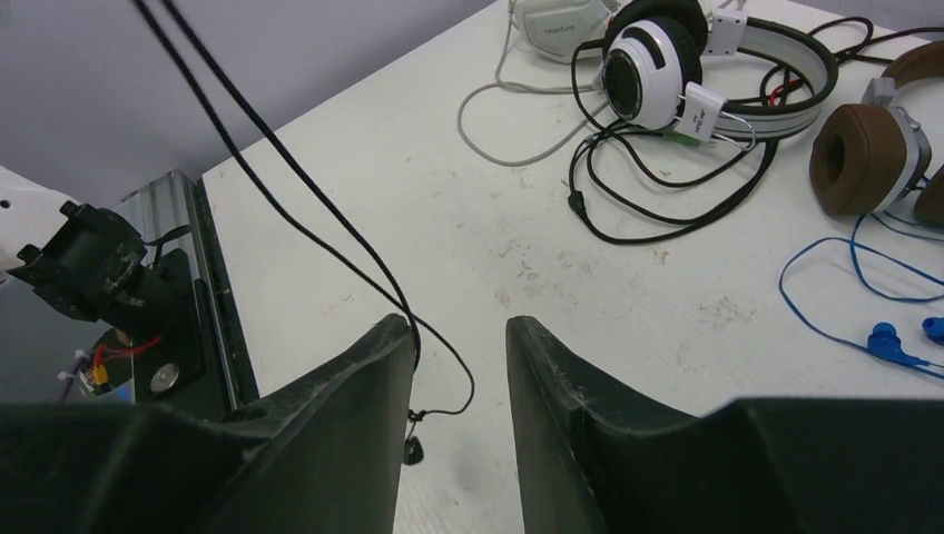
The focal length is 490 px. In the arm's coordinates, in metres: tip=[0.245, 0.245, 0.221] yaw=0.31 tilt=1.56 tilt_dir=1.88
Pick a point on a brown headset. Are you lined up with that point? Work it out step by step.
Brown headset: pixel (869, 160)
Going straight down, the gripper lands at: (557, 499)
Offset right in the image ≈ 0.243 m
Offset up in the image ≈ 0.177 m
Image right, in the arm's axes = (cos(yaw), sin(yaw)) = (cos(0.31), sin(0.31)) = (0.952, 0.305)
Image up, in the arm's axes = (-sin(yaw), cos(yaw)) = (-0.305, 0.952)
Move = offset right × image right + offset up × image up = 0.243 × (0.952, 0.305) + 0.177 × (-0.305, 0.952) = (0.177, 0.243) m
Target = tip + move = (0.245, 0.245) + (0.177, 0.243) = (0.422, 0.488) m
Distance to move = √(0.177² + 0.243²) = 0.301 m
Lined up (within 0.02 m)? 0.301 ≥ 0.02, so no
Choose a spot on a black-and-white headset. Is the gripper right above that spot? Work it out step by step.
Black-and-white headset: pixel (657, 39)
Going straight down, the gripper lands at: (557, 499)
Offset right in the image ≈ 0.141 m
Offset up in the image ≈ 0.330 m
Image right, in the arm's axes = (cos(yaw), sin(yaw)) = (cos(0.31), sin(0.31)) = (0.952, 0.305)
Image up, in the arm's axes = (-sin(yaw), cos(yaw)) = (-0.305, 0.952)
Move = offset right × image right + offset up × image up = 0.141 × (0.952, 0.305) + 0.330 × (-0.305, 0.952) = (0.034, 0.357) m
Target = tip + move = (0.245, 0.245) + (0.034, 0.357) = (0.279, 0.602) m
Distance to move = √(0.034² + 0.357²) = 0.359 m
Lined up (within 0.02 m)? 0.359 ≥ 0.02, so no
